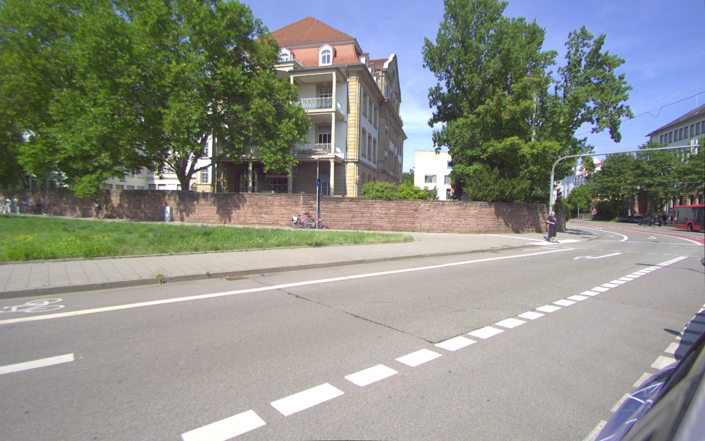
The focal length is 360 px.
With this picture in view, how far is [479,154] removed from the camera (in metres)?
29.8

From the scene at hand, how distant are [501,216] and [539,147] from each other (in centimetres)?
541

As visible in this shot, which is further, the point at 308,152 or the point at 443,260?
the point at 308,152

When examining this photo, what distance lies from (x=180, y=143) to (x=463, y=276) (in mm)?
20581

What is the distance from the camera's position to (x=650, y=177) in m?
66.6

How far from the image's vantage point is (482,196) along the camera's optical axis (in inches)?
1068

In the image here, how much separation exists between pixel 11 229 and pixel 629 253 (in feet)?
87.7

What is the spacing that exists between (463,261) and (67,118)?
87.9 feet

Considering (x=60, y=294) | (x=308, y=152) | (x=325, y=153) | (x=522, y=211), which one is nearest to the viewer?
(x=60, y=294)

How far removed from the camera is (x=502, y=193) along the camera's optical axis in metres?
26.7

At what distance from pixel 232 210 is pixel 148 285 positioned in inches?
770

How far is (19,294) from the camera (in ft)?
20.8

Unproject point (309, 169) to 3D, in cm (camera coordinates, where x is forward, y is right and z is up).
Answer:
(3860, -407, 470)

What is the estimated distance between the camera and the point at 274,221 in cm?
2574

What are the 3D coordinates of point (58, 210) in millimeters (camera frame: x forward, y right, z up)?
(32737, -25989, 498)

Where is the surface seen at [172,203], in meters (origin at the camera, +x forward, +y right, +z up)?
(28.06, -13.52, 0.92)

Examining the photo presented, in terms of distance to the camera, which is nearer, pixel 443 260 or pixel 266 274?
pixel 266 274

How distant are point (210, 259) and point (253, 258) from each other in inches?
46.4

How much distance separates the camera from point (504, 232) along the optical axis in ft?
91.9

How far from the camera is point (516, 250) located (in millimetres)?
16760

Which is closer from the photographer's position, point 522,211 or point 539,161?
point 539,161

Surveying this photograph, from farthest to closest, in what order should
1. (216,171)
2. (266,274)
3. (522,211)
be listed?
(216,171) > (522,211) > (266,274)

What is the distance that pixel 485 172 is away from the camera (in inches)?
1060
